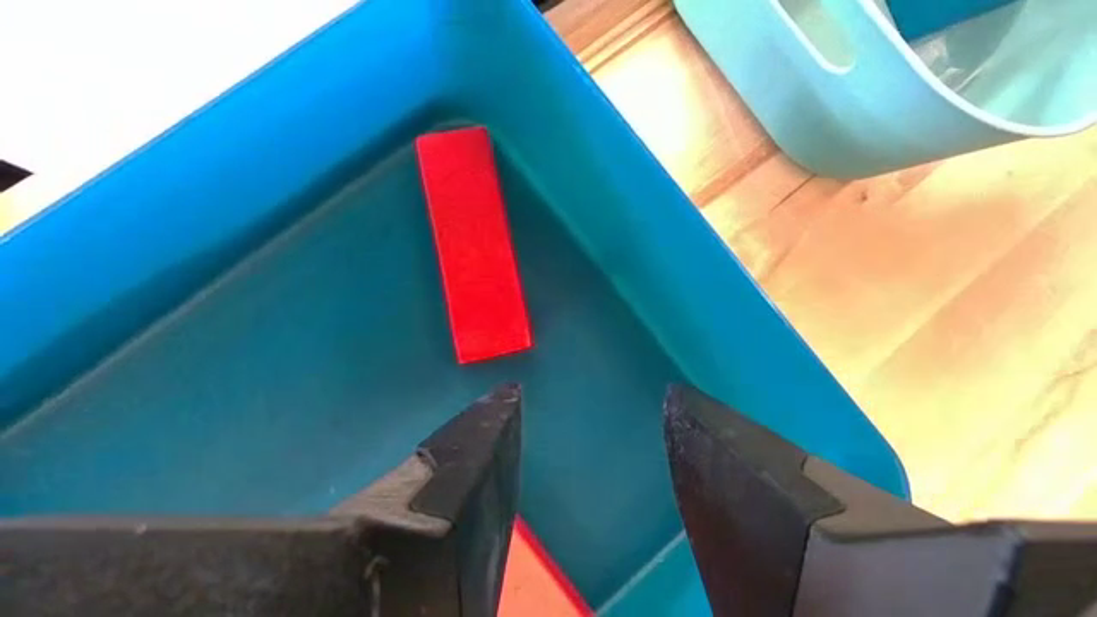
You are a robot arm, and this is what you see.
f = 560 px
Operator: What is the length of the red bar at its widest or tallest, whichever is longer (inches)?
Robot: 3.0 inches
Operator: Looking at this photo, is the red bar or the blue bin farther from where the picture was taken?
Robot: the red bar
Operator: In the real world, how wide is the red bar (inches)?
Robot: 0.9 inches
